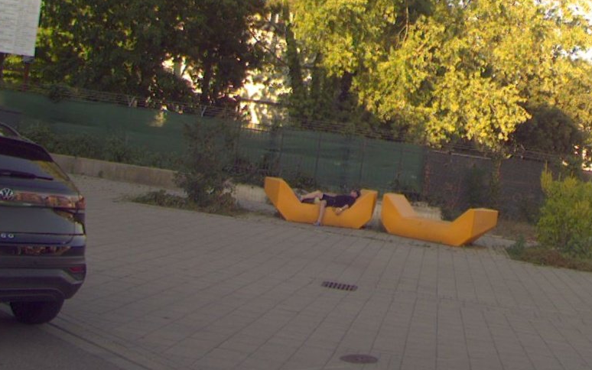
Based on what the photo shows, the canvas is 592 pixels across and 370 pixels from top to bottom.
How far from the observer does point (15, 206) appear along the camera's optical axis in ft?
17.8

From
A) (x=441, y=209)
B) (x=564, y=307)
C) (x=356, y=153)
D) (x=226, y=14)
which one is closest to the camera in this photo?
(x=564, y=307)

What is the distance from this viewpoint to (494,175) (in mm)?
24034

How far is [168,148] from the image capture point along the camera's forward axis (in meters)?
25.8

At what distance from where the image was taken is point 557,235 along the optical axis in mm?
17201

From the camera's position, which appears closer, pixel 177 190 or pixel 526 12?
pixel 177 190

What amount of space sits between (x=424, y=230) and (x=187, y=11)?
80.0ft

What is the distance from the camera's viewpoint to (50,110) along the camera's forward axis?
26.4 meters

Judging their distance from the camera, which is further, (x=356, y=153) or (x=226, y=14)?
(x=226, y=14)

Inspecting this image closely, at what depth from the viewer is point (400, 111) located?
119 ft

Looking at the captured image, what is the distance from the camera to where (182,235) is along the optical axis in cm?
1316

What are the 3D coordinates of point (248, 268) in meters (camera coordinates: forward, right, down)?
(10.72, -0.62, 1.11)

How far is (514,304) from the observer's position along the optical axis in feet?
34.6

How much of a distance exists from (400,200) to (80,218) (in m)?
13.9

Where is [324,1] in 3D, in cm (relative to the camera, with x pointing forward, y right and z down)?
(3389, 136, -800)

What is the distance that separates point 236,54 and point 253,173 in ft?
61.2

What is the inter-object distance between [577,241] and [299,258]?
7.87 metres

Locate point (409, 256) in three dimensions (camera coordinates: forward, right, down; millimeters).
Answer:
(14460, 2212, 1327)

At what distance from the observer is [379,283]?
1097 cm

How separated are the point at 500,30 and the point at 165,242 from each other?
27.4 m

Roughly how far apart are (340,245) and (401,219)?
3806mm

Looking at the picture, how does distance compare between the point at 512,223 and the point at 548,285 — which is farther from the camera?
the point at 512,223

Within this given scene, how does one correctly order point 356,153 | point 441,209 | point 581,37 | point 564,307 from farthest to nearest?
1. point 581,37
2. point 356,153
3. point 441,209
4. point 564,307
